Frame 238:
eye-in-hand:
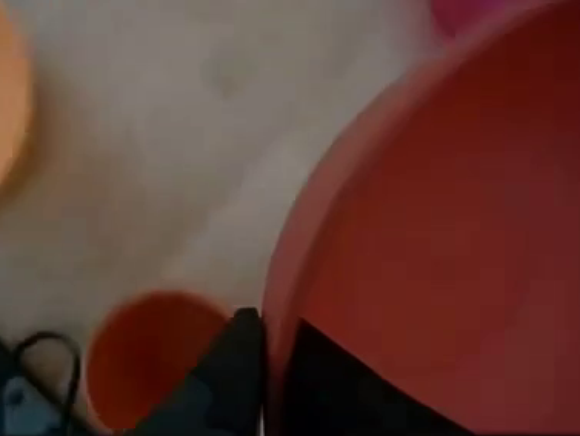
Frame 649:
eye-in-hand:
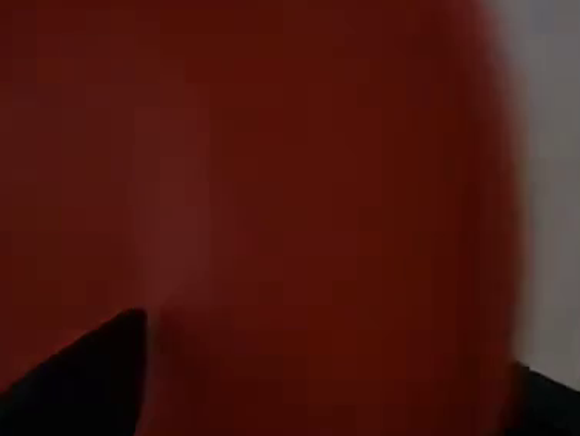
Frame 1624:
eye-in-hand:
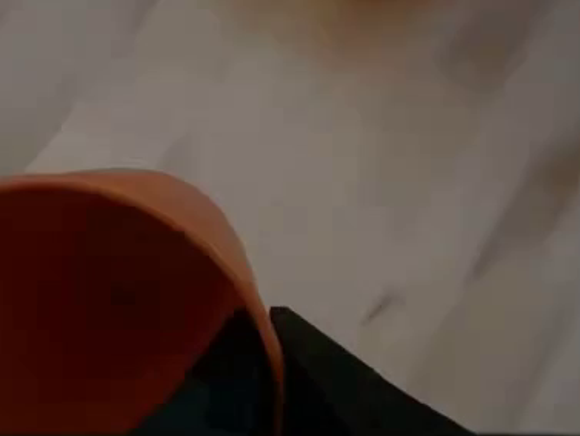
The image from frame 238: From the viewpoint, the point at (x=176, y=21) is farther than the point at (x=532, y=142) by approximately 8.2 inches.
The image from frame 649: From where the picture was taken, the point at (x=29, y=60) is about 4.2 inches away.
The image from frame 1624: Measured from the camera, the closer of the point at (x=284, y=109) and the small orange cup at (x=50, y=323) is the small orange cup at (x=50, y=323).
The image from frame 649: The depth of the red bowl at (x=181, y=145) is 4.6 inches.
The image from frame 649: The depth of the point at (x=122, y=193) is 4.6 inches.
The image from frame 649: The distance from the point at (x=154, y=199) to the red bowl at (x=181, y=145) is 0.6 inches.
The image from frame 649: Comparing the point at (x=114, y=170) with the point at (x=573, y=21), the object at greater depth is the point at (x=573, y=21).
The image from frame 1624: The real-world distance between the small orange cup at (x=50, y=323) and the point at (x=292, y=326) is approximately 3.1 inches.
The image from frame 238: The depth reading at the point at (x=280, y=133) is 13.5 inches.
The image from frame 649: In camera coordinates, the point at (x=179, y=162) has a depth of 4.7 inches.
